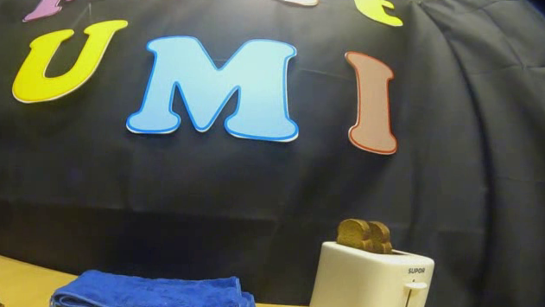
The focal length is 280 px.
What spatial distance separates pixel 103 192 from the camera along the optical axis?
0.485 metres

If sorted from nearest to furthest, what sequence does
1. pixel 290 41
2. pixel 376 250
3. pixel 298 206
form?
pixel 376 250, pixel 298 206, pixel 290 41

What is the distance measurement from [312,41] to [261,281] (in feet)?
2.203

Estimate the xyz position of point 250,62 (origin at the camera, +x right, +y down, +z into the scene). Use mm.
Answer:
(-40, -245, 625)

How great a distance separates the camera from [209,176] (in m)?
0.533

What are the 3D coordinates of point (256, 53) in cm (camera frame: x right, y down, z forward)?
(-2.5, -27.9, 63.7)

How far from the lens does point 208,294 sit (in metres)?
0.412

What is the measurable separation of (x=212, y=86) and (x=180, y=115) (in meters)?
0.102

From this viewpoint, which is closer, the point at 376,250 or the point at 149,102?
the point at 376,250

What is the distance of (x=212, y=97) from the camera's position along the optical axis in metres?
0.580

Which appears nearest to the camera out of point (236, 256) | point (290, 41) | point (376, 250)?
point (376, 250)

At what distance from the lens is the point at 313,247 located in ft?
1.763

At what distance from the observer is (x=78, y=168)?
486mm

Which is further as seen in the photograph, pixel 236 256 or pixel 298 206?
pixel 298 206

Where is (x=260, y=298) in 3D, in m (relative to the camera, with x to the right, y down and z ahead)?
(-0.015, 0.331, 0.490)

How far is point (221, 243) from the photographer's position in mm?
505

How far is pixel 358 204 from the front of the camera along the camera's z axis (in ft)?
1.919

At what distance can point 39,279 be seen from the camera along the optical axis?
0.358 meters

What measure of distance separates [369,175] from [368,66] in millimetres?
343

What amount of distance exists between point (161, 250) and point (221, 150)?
0.847ft

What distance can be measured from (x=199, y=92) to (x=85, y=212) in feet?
1.252

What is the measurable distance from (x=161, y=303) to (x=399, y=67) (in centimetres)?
87.4
